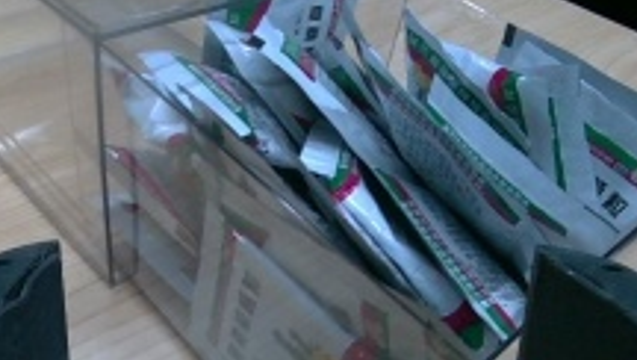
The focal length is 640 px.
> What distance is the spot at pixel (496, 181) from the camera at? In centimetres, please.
17.2
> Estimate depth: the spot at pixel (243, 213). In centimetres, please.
17.6
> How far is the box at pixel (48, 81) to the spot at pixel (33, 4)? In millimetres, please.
26
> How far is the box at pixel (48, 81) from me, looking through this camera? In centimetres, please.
21.8
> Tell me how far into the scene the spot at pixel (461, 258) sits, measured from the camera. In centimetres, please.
17.9
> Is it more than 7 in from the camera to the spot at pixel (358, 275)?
No
